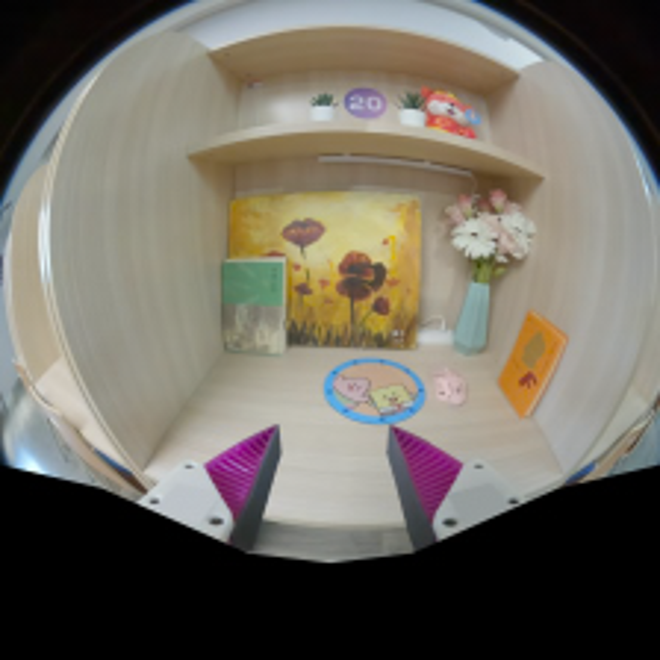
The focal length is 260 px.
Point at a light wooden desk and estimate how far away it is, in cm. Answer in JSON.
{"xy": [310, 422], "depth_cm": 44.3}
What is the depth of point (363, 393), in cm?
51.6
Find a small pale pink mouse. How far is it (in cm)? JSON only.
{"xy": [449, 387], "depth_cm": 47.5}
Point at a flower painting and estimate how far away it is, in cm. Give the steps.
Pixel: (325, 266)
Edge pixels: (324, 192), (324, 343)
Span in pixels = 343 − 192 = 151 px
Actual span ≈ 38.6 cm
Depth = focal length × actual span / span in pixels = 260 × 38.6 / 151 = 66.5 cm
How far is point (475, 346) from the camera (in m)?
0.599
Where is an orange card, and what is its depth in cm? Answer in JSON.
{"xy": [531, 360], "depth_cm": 39.6}
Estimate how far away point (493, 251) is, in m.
0.470
